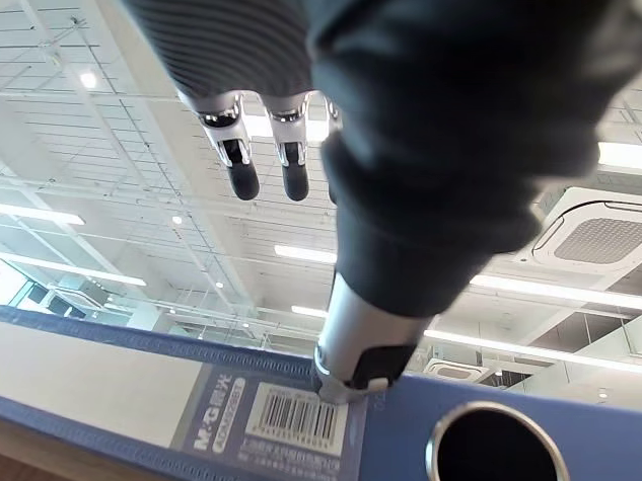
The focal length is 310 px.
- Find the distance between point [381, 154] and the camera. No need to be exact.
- Approximately 0.05 meters.
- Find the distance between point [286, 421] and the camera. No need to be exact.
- Approximately 0.10 meters.
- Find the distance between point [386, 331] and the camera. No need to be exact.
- Approximately 0.08 meters.
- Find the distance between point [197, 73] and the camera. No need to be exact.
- Approximately 0.08 meters.
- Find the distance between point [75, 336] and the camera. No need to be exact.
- Approximately 0.12 meters.
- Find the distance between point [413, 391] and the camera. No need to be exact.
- Approximately 0.10 meters.
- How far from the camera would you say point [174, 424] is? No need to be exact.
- Roughly 0.10 meters from the viewpoint.
